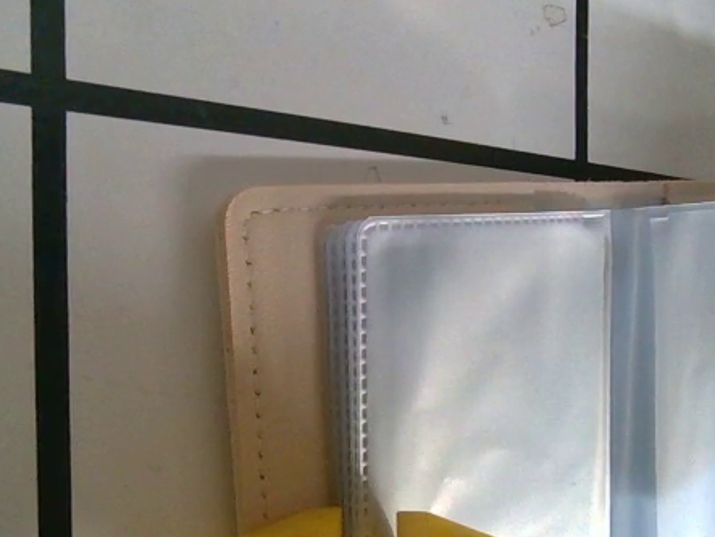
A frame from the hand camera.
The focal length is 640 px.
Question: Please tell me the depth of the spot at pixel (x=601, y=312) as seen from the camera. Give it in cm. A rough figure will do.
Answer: 12 centimeters

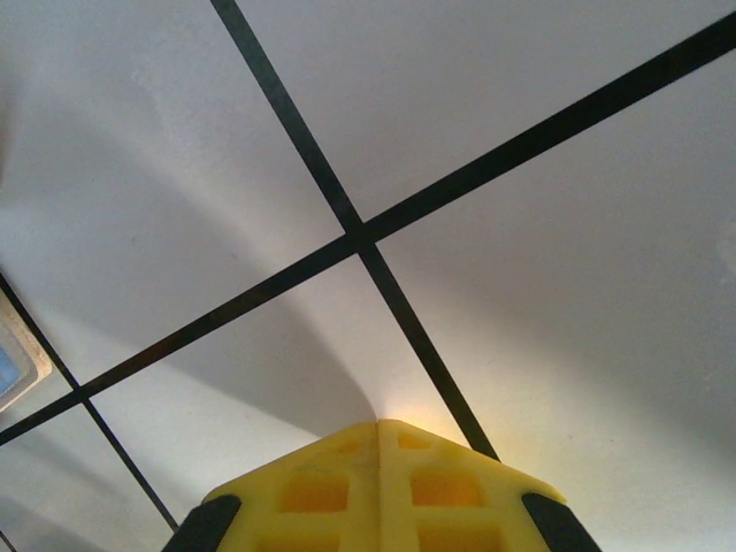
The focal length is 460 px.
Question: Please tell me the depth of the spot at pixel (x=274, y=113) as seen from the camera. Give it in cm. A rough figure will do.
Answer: 8 centimeters

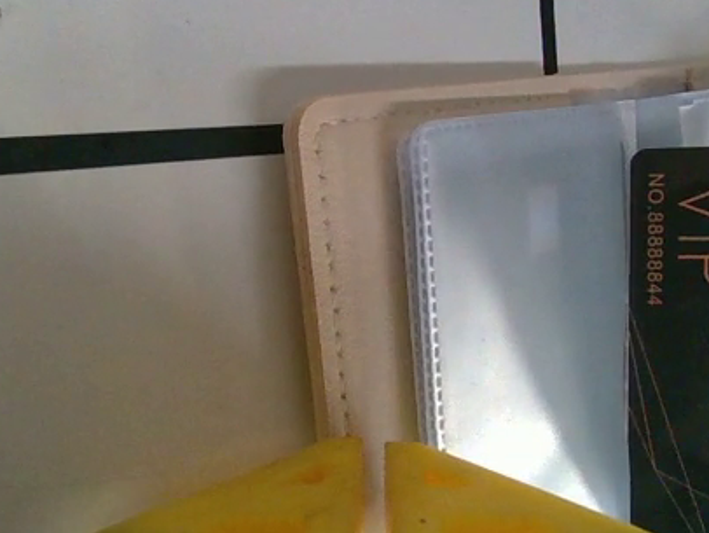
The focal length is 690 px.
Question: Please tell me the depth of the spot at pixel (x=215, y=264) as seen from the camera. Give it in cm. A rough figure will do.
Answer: 9 centimeters

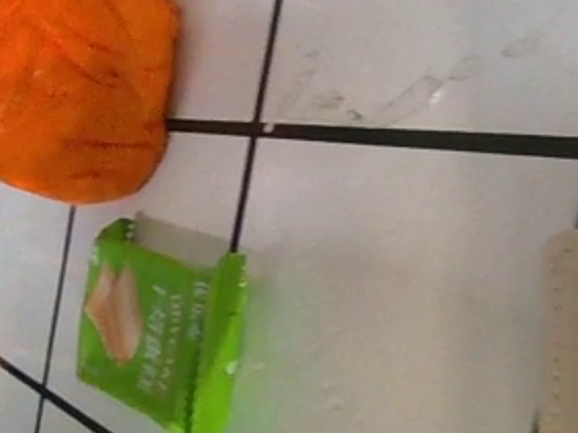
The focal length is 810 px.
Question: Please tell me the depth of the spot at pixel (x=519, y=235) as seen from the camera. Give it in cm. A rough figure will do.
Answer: 15 centimeters

